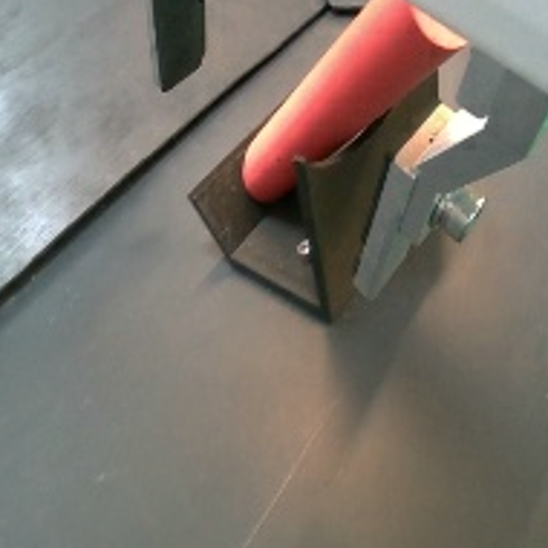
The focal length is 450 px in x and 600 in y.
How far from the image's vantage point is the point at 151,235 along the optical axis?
0.333m

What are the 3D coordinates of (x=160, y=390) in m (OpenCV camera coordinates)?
(-0.062, 0.047, 0.242)

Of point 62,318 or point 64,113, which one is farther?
point 64,113

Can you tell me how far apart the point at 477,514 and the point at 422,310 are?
0.263ft

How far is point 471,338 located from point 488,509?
0.062m

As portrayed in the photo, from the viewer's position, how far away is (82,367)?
26.7 cm

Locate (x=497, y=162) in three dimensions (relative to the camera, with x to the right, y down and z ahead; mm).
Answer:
(47, -18, 97)

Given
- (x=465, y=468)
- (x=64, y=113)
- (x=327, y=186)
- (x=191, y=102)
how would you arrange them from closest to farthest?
(x=465, y=468) < (x=327, y=186) < (x=64, y=113) < (x=191, y=102)

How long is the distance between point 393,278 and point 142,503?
0.500ft

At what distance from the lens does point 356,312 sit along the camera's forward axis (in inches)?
9.52

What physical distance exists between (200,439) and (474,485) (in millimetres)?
117

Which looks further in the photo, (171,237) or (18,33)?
(18,33)

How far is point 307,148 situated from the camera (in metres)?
0.239

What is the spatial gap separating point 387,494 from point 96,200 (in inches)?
11.32

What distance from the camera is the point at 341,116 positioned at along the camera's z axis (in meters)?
0.215

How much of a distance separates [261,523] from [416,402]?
7.7 centimetres

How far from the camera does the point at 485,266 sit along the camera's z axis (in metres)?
0.240

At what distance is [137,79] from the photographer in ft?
1.328

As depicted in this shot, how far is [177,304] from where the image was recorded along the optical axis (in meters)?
0.280

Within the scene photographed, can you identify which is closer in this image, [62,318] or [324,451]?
[324,451]

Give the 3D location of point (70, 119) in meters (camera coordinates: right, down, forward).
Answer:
(-0.176, -0.100, 0.373)

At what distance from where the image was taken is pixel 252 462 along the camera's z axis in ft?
0.671

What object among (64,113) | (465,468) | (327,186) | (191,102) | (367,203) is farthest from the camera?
(191,102)
